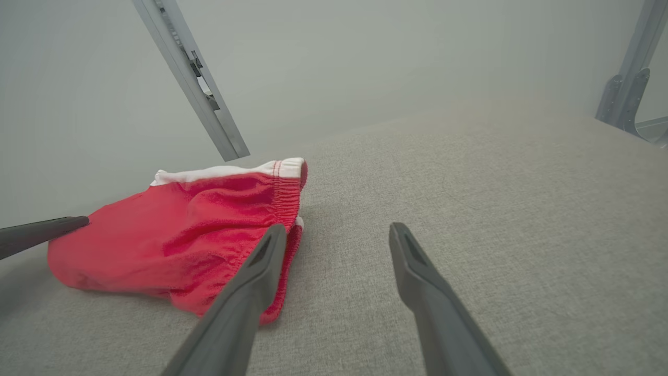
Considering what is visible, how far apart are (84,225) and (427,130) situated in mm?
404

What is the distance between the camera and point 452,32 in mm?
535

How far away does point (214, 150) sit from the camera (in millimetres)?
673

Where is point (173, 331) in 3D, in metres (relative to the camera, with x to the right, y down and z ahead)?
(-0.106, 0.082, 0.168)

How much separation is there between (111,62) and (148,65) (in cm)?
7.7

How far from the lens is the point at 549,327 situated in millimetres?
123

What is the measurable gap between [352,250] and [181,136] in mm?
638

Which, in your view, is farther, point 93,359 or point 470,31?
point 470,31

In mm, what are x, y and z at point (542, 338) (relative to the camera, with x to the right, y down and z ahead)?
(101, 63, 120)

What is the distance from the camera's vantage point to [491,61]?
57.1cm

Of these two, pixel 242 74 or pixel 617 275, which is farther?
pixel 242 74

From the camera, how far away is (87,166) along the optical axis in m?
0.673

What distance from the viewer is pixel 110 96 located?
572 millimetres

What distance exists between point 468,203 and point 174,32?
64.6 cm

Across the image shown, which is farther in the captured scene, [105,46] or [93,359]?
[105,46]

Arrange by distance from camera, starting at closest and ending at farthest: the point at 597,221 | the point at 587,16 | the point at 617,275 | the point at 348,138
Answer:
the point at 617,275
the point at 597,221
the point at 348,138
the point at 587,16

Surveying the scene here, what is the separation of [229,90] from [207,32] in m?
0.116

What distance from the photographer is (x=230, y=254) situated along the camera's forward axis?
0.521 feet

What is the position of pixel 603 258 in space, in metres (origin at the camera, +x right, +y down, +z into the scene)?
(0.159, 0.030, 0.144)

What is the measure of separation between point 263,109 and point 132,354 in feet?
1.876

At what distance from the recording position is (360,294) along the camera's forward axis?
0.159m

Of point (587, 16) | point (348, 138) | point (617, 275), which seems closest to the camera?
point (617, 275)

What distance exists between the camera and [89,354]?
169 mm
